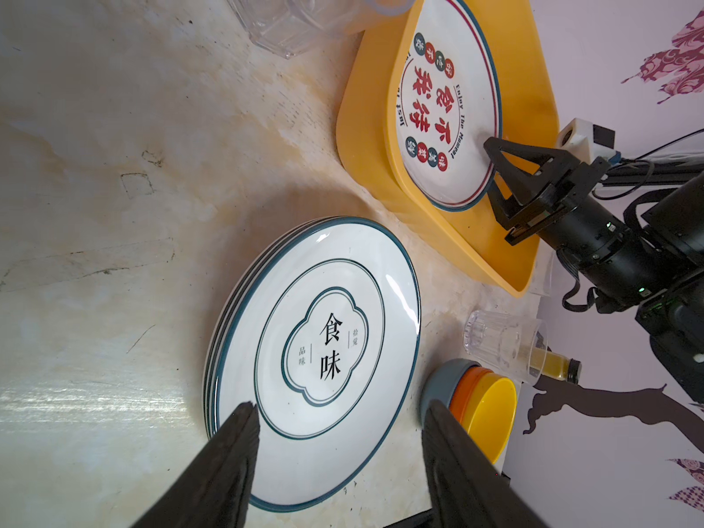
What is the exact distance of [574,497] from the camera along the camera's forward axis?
668 mm

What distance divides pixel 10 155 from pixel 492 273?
13.88 inches

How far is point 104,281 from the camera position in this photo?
144 mm

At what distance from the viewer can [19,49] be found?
112mm

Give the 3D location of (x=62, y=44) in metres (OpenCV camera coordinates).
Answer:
(-0.129, -0.091, 0.121)

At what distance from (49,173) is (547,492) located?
95.3cm

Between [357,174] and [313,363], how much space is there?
0.14 meters

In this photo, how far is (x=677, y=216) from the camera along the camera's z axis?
270 mm

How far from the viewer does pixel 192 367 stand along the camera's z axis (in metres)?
0.18

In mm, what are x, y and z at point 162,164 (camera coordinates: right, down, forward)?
(-104, -51, 154)

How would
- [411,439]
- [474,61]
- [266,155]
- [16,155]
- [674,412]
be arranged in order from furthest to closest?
[674,412] → [411,439] → [474,61] → [266,155] → [16,155]

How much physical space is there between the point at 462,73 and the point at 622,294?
10.32 inches

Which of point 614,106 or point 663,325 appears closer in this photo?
point 663,325

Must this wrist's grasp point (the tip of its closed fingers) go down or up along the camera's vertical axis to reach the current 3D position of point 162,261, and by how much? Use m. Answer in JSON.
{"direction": "up", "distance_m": 0.049}

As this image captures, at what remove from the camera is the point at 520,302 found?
2.078ft

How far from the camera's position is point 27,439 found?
0.435ft

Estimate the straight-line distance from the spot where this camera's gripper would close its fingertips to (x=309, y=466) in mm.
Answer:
166

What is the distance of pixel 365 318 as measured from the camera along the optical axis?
26.7 cm

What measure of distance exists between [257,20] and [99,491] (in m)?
0.26

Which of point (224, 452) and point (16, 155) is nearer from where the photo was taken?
point (224, 452)

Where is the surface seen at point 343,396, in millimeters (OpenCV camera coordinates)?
(-8, 106, 259)

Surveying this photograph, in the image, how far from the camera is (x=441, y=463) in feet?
0.27

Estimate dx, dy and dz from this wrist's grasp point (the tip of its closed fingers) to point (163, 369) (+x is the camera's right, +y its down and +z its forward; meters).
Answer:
(-0.105, 0.011, 0.074)

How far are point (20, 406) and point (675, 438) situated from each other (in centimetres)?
92.7

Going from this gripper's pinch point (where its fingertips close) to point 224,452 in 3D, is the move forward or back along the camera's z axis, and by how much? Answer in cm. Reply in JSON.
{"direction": "back", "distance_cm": 2.5}

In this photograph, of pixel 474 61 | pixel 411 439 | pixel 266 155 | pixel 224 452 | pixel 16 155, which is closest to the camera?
pixel 224 452

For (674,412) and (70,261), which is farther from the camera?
(674,412)
